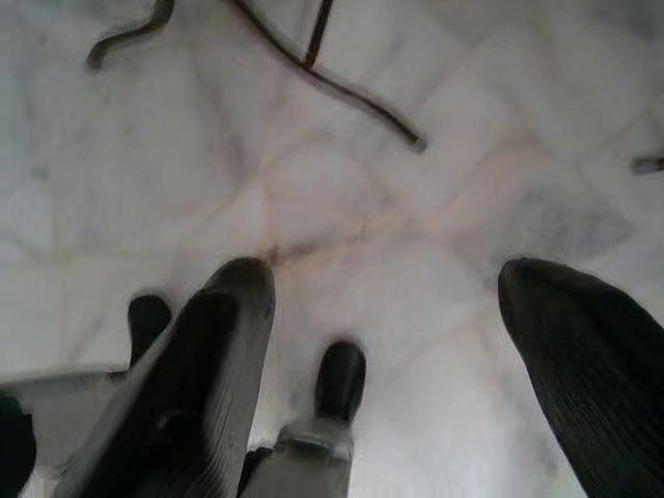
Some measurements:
Tell me the distance from the viewpoint to the spot at (392, 22).
[A] 37 centimetres
[B] 17 centimetres
[C] 81 centimetres

C

Tell me the distance from the viewpoint to the spot at (154, 278).
[A] 42 centimetres
[B] 115 centimetres
[C] 190 centimetres
[D] 70 centimetres

D

Tell me the distance from the viewpoint to the spot at (212, 193).
[A] 131 centimetres
[B] 236 centimetres
[C] 72 centimetres

C

Tell me the distance from the viewpoint to the spot at (30, 196).
[A] 77 centimetres
[B] 36 centimetres
[C] 17 centimetres
[D] 8 centimetres

A

Tell me the distance from the viewpoint to the spot at (521, 347).
[A] 9 centimetres
[B] 38 centimetres
[C] 19 centimetres

A

Tell me the distance from the viewpoint to the spot at (42, 240).
[A] 73 centimetres
[B] 152 centimetres

A

How far is the spot at (408, 351) from me, looking through this camera?
[A] 44 centimetres
[B] 30 centimetres
[C] 96 centimetres
[D] 65 centimetres

D

Calculate the distance from the spot at (408, 351) to the spot at (42, 240).
[A] 66 centimetres
[B] 38 centimetres

A

